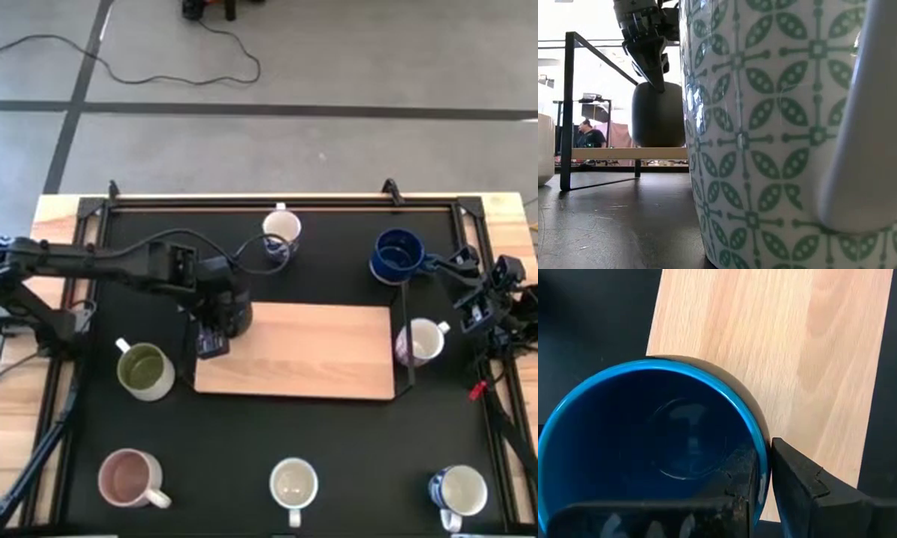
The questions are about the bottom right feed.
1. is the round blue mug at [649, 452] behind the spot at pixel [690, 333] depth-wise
nope
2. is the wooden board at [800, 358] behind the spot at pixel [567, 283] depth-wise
nope
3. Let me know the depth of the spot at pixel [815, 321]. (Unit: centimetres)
19.1 centimetres
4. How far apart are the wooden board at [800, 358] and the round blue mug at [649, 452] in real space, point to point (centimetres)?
13.2 centimetres
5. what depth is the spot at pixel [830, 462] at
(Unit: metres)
0.194 metres
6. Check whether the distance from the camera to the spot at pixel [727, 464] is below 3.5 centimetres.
nope
